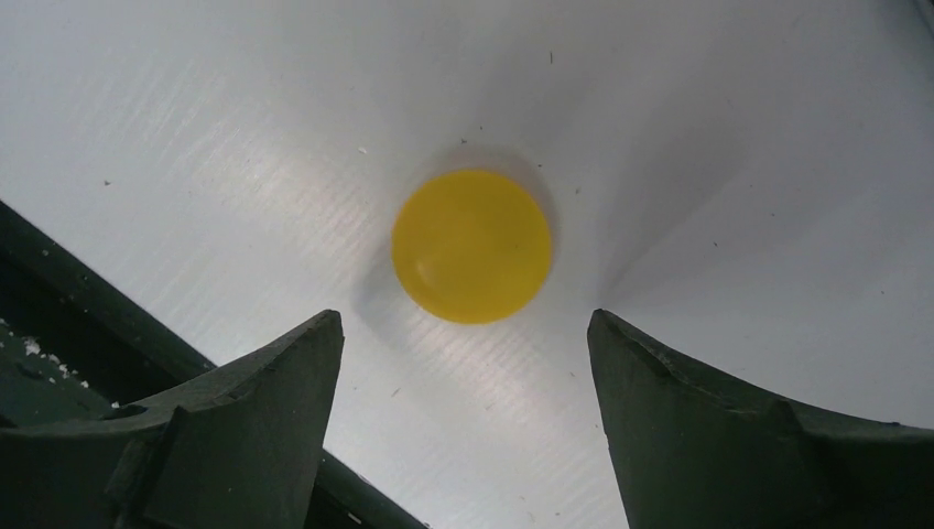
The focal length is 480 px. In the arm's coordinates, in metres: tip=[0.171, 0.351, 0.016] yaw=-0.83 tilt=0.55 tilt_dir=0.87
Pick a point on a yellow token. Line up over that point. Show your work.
Yellow token: at (471, 237)
Where the gripper would land: (467, 308)
Error right in the picture ≈ 0.001 m
Error up in the picture ≈ 0.023 m
Picture right, in the arm's axes = (cos(yaw), sin(yaw)) = (cos(-0.83), sin(-0.83)) = (0.675, -0.738)
Picture up, in the arm's axes = (-sin(yaw), cos(yaw)) = (0.738, 0.675)
Move = error right · picture right + error up · picture up = 0.001 · (0.675, -0.738) + 0.023 · (0.738, 0.675) = (0.018, 0.015) m
Target = tip + move = (0.171, 0.351) + (0.018, 0.015) = (0.189, 0.366) m
Distance to move = √(0.018² + 0.015²) = 0.023 m
Lined up before the move (within 0.02 m)? 0.023 ≥ 0.02, so no
